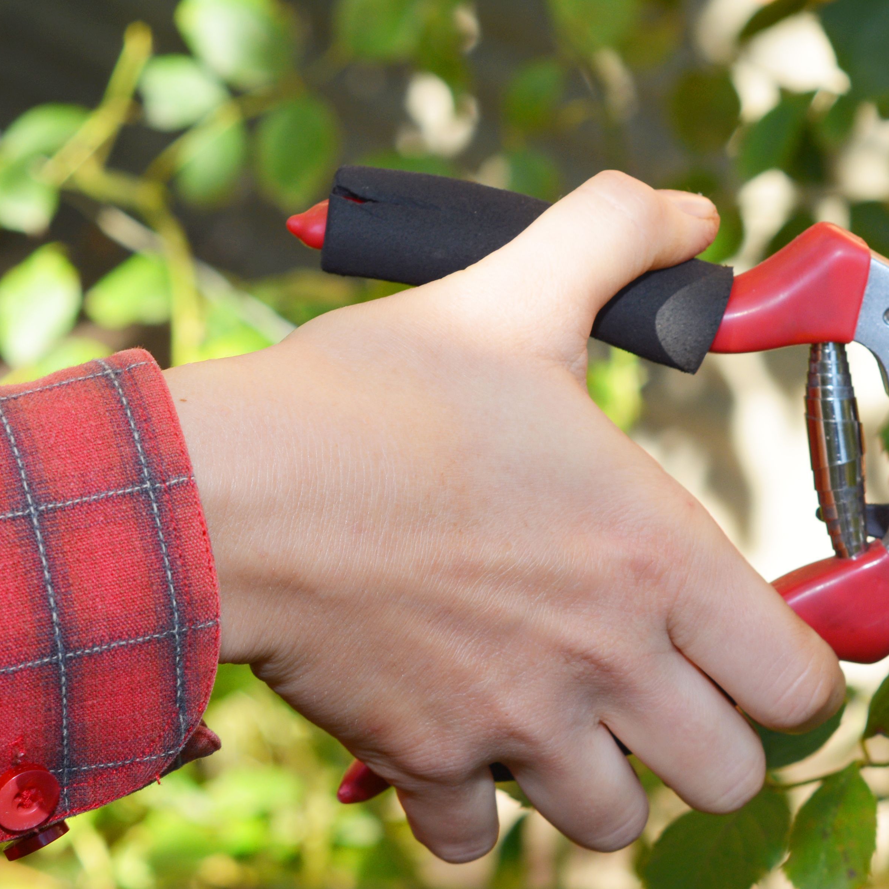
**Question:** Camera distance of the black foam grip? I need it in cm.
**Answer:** 35.4 cm.

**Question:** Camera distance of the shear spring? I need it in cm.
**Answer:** 37.0 cm.

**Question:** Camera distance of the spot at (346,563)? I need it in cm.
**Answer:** 33.3 cm.

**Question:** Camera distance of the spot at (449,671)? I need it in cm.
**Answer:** 34.8 cm.

